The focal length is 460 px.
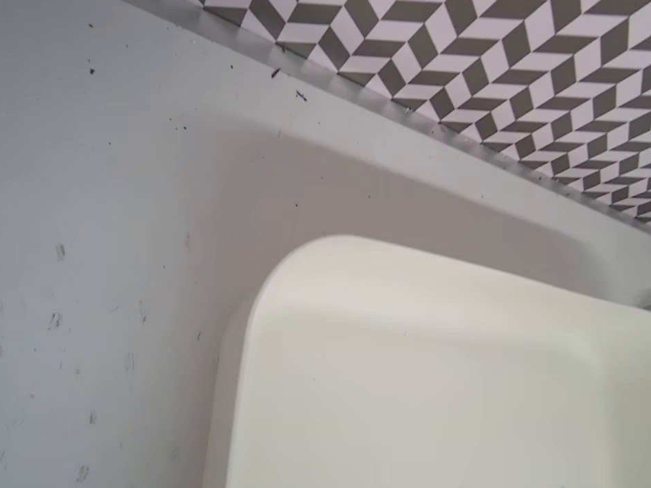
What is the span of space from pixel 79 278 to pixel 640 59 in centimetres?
39.8

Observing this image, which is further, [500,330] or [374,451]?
[500,330]

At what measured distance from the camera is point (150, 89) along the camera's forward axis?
11.49 inches

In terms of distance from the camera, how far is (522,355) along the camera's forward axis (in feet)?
1.23

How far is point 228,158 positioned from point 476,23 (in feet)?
0.63

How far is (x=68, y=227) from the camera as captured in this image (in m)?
0.25

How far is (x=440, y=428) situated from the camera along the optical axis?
0.32m

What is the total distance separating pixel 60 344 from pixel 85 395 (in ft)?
0.09

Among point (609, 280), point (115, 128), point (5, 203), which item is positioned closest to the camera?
point (5, 203)

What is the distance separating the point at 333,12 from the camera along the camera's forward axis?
0.32 meters

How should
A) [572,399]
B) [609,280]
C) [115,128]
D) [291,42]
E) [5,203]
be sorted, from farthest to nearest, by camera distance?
[609,280] > [572,399] > [291,42] > [115,128] > [5,203]

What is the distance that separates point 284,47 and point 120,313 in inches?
8.33

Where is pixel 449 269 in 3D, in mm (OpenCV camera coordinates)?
(79, 15, 282)

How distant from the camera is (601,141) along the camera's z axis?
41.4 centimetres

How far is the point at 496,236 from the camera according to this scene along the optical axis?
0.42m

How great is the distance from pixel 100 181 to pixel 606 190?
486 mm

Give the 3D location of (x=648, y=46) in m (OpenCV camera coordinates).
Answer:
(0.234, -0.134, 0.316)

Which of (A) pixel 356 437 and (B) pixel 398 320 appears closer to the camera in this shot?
(A) pixel 356 437

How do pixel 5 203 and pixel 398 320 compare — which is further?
pixel 398 320

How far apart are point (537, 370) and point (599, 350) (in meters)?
0.08

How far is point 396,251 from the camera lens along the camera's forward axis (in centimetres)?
25.7

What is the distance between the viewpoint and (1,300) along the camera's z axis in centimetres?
23.2

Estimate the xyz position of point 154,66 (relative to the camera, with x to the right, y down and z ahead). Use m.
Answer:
(-0.106, -0.105, 0.296)
